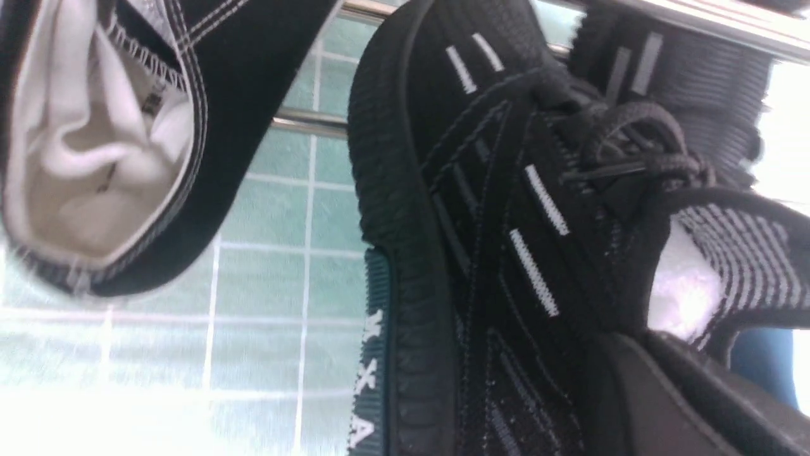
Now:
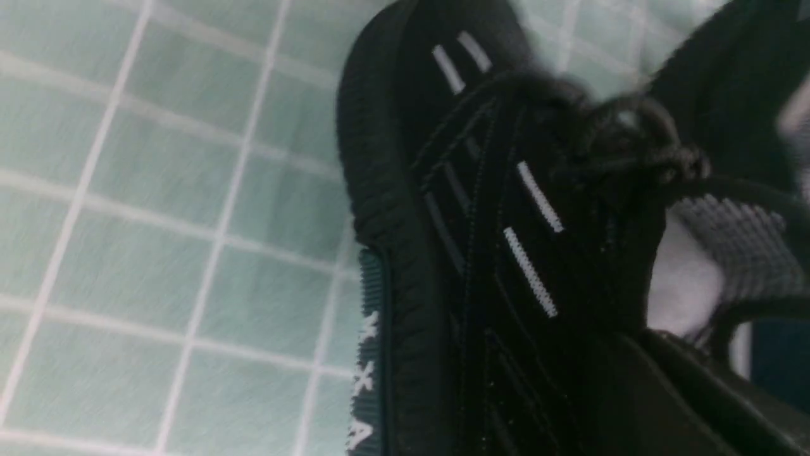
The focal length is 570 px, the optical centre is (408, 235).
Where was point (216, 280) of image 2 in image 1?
out of view
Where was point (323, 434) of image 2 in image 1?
out of view
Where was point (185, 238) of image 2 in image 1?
out of view
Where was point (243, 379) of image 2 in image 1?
out of view
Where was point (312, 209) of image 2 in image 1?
out of view
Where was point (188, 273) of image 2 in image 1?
out of view
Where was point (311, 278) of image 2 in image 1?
out of view
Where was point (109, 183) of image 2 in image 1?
out of view
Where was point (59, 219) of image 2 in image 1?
out of view
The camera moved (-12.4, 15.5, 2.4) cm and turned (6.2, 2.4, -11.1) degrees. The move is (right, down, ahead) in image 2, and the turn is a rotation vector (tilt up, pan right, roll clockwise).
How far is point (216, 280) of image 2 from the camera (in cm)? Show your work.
In image 1: out of view, so can't triangulate
Depth ≈ 21.5 cm
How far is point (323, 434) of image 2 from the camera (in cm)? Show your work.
In image 1: out of view, so can't triangulate
Depth ≈ 21.9 cm
